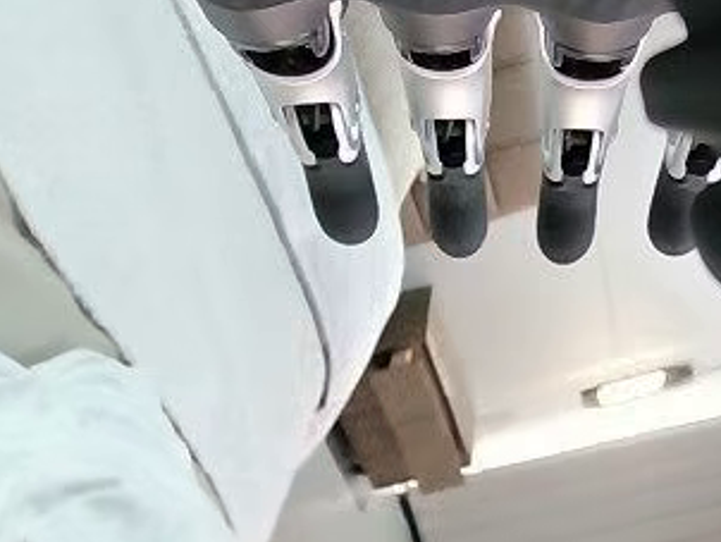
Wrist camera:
Prompt: Of the point at <626, 526> and the point at <3, 216>, which lies nearer to the camera?
Response: the point at <3, 216>

Prompt: What's the camera depth reading for the point at <127, 519>? Answer in millimeters.
Response: roughly 390 mm

Prompt: Relative to the camera, is the point at <232, 125> farther off than the point at <99, 63>? Reply YES or NO.
Response: YES

Prompt: Find the distance between the point at <96, 299> and the camera. Answer in millimeters.
Response: roughly 523 mm

Prompt: How far from the camera would you say the point at <321, 347> is? Answer in millimeters.
Response: roughly 918 mm

Prompt: Distance of the point at <3, 216> relative to the point at <99, 63>? Answer in millimeters.
Response: roughly 184 mm

